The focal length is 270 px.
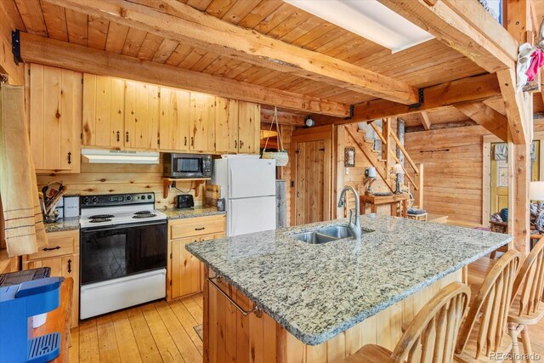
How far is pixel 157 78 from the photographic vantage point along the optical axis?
2.62m

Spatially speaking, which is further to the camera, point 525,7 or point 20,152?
point 525,7

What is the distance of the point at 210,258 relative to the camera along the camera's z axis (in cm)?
147

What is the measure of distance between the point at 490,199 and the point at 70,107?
7701 millimetres

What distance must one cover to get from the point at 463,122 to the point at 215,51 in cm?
677

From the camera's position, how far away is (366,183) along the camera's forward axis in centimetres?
543

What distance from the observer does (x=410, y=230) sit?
2.13 m

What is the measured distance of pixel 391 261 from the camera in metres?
1.45

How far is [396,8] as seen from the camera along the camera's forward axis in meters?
1.36

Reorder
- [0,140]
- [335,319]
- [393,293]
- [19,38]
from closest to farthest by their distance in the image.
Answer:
[335,319] < [393,293] < [0,140] < [19,38]

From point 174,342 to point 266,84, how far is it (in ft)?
9.22

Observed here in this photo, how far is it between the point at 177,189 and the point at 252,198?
0.98 metres

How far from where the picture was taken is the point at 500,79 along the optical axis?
2.39 metres

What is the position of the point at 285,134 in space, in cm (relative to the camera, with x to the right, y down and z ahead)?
(26, -94, 546)

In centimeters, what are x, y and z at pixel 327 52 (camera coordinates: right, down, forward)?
(48, -112, 236)

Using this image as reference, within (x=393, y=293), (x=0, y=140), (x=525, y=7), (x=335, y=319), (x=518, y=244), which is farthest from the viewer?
(x=518, y=244)

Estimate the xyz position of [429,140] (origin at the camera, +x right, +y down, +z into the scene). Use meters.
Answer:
(4.13, -1.07, 7.12)

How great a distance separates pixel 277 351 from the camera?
109 centimetres

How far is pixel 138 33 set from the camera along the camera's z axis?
6.75 ft

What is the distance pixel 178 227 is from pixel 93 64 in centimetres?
169

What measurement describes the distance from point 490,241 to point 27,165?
2.99 m

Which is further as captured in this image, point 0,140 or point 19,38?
point 19,38

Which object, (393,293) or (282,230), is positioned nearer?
(393,293)
